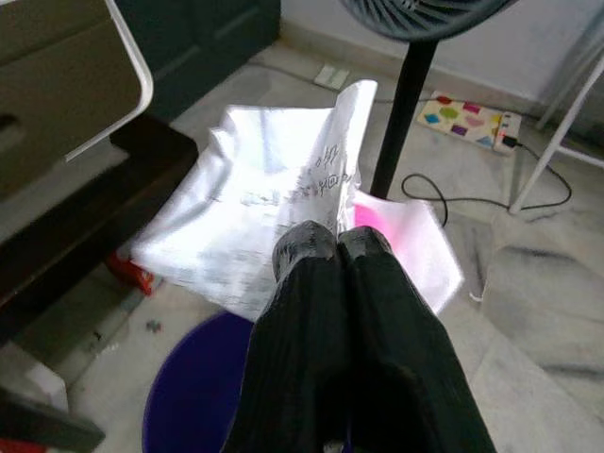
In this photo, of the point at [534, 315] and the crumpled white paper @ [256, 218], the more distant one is the point at [534, 315].
